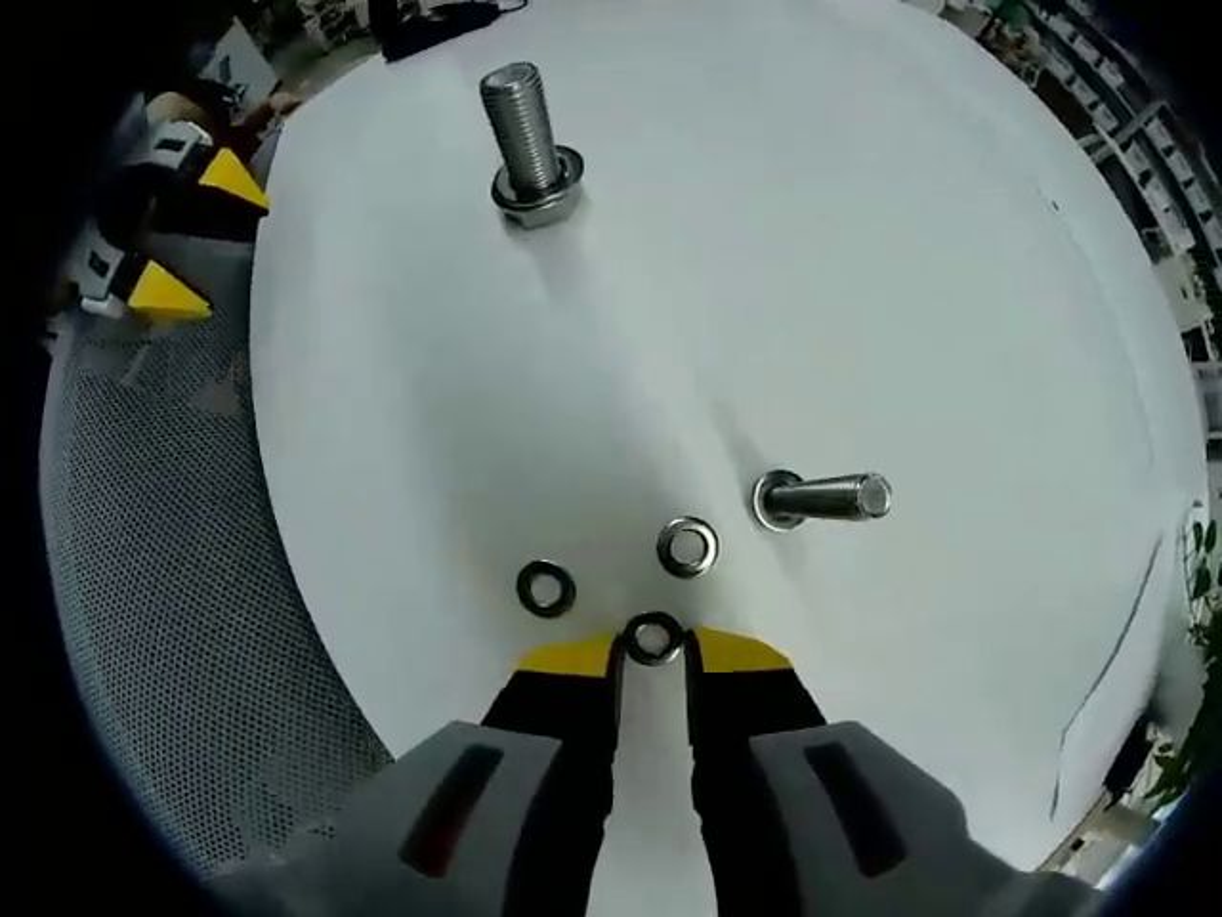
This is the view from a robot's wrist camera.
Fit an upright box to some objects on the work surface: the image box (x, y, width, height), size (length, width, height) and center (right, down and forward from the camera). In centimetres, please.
- silver metal bolt: [752, 470, 140, 61], [1.9, 1.4, 6.2], [5.1, 1.1, 9.5] cm

